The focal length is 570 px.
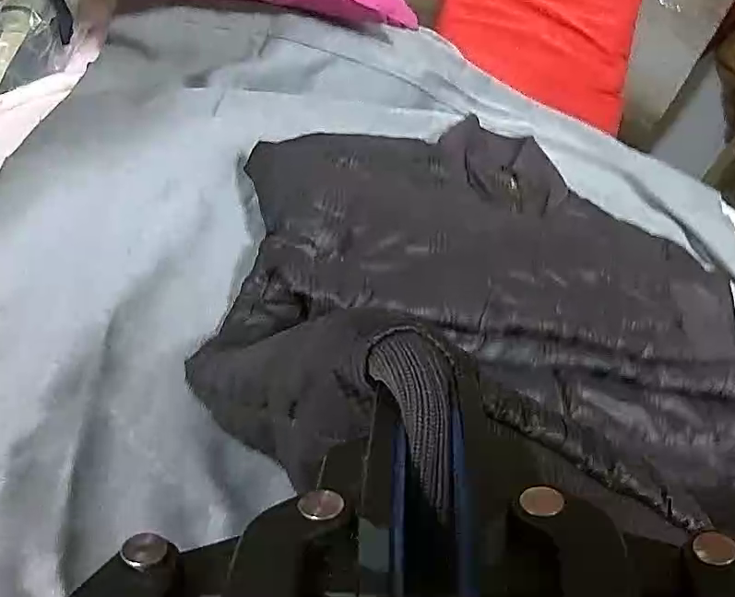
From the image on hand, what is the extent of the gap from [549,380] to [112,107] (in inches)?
19.20

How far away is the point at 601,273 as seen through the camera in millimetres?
463

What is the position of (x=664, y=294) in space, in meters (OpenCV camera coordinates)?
(0.280, 0.000, 0.485)

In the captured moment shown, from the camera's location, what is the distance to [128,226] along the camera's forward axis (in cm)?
40.5

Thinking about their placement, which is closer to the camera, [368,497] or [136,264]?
[368,497]

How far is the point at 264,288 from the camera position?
0.38 metres

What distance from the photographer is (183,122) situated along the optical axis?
0.53 m

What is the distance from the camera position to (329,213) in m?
0.42

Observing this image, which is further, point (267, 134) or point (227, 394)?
point (267, 134)

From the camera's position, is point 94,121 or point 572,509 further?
point 94,121

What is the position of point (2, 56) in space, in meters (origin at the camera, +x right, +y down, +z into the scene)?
(-0.387, -0.237, 0.459)

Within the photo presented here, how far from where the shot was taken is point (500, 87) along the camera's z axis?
80.3 centimetres

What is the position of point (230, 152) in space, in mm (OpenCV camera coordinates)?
(-131, -135, 508)

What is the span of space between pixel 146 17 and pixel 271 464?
1.751ft

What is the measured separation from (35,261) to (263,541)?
1.199 ft

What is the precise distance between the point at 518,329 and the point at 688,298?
0.23 m

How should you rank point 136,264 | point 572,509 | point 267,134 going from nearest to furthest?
1. point 572,509
2. point 136,264
3. point 267,134

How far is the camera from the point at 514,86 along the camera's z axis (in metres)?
0.88

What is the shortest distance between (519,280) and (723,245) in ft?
1.72

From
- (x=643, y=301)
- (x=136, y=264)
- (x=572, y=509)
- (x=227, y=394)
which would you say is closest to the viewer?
(x=572, y=509)

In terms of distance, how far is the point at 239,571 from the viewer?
68mm

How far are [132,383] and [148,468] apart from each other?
5.7 centimetres

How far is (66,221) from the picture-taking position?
39.2 cm
